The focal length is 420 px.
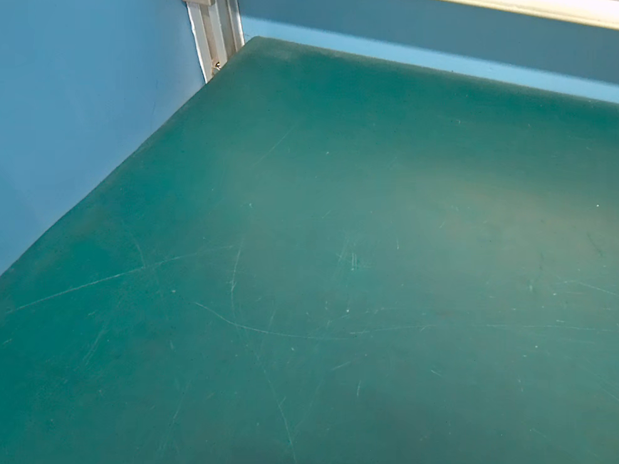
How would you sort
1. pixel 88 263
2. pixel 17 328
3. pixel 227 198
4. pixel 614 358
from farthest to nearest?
pixel 227 198
pixel 88 263
pixel 17 328
pixel 614 358

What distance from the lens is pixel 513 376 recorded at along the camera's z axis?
6.83 inches

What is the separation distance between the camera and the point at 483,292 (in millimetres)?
208

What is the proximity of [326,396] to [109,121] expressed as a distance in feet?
0.878

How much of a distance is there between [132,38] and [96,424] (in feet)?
0.924

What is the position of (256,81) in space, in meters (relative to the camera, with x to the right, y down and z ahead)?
(-0.039, -0.108, 0.372)

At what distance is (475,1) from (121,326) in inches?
11.71

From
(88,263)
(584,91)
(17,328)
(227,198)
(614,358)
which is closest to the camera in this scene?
(614,358)

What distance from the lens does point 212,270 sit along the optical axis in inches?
9.13

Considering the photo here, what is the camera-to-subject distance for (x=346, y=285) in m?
0.218

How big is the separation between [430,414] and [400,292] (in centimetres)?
6.4

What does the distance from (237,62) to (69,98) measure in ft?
0.436

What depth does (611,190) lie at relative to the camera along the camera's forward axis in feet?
0.849

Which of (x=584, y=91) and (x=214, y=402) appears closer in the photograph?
(x=214, y=402)

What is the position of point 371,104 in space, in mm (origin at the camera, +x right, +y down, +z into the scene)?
(50, -89, 341)

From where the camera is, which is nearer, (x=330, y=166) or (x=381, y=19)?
(x=330, y=166)

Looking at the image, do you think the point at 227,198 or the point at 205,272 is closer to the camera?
the point at 205,272

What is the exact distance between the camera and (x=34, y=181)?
0.990 ft

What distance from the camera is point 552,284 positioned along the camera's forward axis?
20.8cm

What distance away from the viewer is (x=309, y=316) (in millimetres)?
206

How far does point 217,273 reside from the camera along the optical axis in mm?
231

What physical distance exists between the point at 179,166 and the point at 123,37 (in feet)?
0.394

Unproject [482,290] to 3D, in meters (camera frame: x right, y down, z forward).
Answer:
(0.091, 0.029, 0.209)
